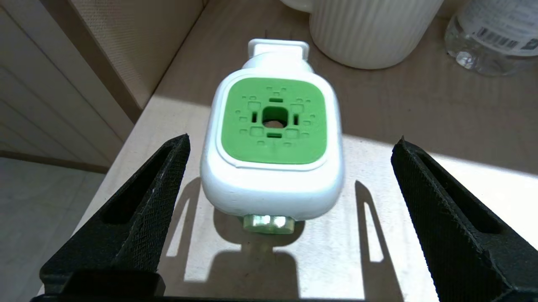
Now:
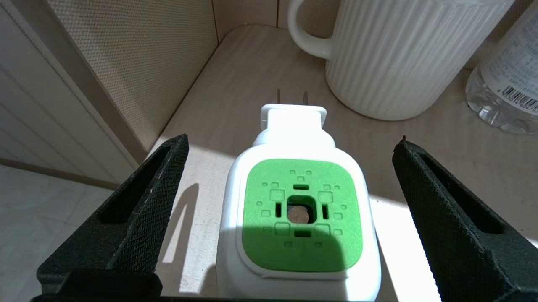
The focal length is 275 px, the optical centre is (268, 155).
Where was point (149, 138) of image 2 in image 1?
[143, 96]
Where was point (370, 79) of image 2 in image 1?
[350, 26]
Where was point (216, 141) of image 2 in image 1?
[206, 96]
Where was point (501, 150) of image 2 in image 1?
[477, 92]
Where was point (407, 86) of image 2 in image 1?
[385, 31]
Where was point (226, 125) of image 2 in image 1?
[215, 81]
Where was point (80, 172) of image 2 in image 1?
[77, 159]
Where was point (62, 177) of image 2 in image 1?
[60, 165]
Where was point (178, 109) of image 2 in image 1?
[168, 69]
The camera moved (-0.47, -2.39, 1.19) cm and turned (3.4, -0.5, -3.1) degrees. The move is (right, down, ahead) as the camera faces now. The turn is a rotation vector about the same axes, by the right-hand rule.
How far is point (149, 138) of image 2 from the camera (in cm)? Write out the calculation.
In image 1: (143, 96)
Lens distortion: small
Corrected for the turn = (143, 96) rotated by (-3.4, 0.5, 3.1) degrees = (150, 107)
Shift in y = 107 - 138 = -31 px
Pixels from centre = 107 - 155 = -48 px
Depth = (focal length · move down - pixels from centre · move ahead) / shift = (275 · (-2.39) - (-48) · 1.19) / (-31) = (-657.25 - (-57.12)) / (-31) = -600.13 / (-31) = 19.4 cm
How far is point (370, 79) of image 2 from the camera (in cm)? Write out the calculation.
In image 1: (350, 26)
Lens distortion: small
Corrected for the turn = (350, 26) rotated by (-3.4, 0.5, 3.1) degrees = (357, 50)
Shift in y = 50 - 79 = -29 px
Pixels from centre = 50 - 155 = -105 px
Depth = (focal length · move down - pixels from centre · move ahead) / shift = (275 · (-2.39) - (-105) · 1.19) / (-29) = (-657.25 - (-124.95)) / (-29) = -532.3 / (-29) = 18.4 cm
